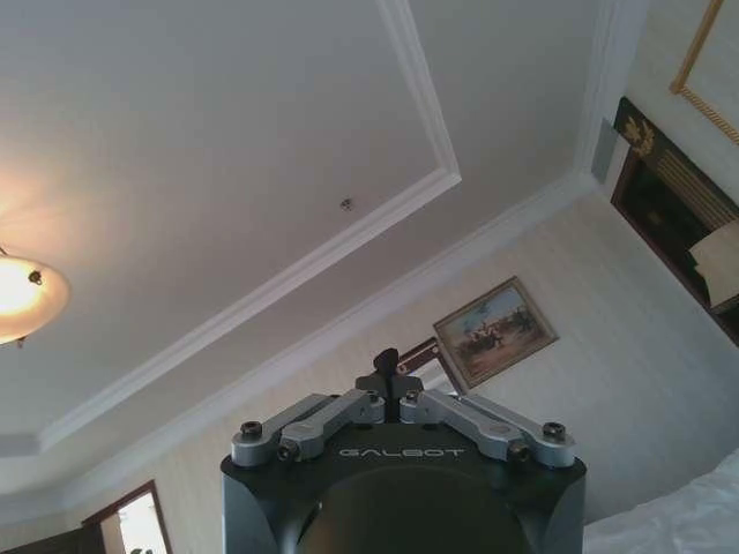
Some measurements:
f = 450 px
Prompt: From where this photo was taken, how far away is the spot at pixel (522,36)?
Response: The camera sees the spot at pixel (522,36) at a depth of 2.21 metres.

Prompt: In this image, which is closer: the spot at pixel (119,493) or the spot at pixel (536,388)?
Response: From the camera's viewpoint, the closer of the spot at pixel (119,493) and the spot at pixel (536,388) is the spot at pixel (536,388).

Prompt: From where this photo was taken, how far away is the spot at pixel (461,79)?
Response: Along the camera's viewing axis, the spot at pixel (461,79) is 2.27 metres out.

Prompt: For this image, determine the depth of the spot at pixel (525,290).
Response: The image puts the spot at pixel (525,290) at a depth of 3.66 metres.

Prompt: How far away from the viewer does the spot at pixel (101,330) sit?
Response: The camera sees the spot at pixel (101,330) at a depth of 2.86 metres.

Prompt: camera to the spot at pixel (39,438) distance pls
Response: In this image, the depth of the spot at pixel (39,438) is roughly 3.61 metres.

